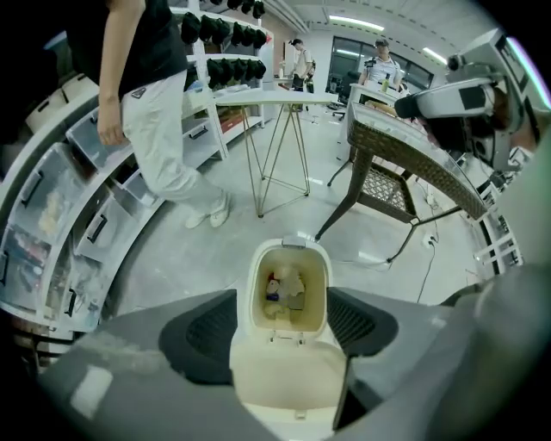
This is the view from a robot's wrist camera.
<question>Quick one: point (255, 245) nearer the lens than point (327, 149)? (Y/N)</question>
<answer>Y</answer>
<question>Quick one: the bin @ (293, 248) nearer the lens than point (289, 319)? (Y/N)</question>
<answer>Y</answer>
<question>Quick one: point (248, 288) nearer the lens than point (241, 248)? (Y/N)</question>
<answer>Y</answer>
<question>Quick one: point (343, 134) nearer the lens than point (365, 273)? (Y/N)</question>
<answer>N</answer>
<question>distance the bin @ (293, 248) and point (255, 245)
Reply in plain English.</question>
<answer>Just about 46.2 cm.</answer>
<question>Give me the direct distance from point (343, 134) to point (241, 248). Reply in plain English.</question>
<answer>183.9 cm or so.</answer>
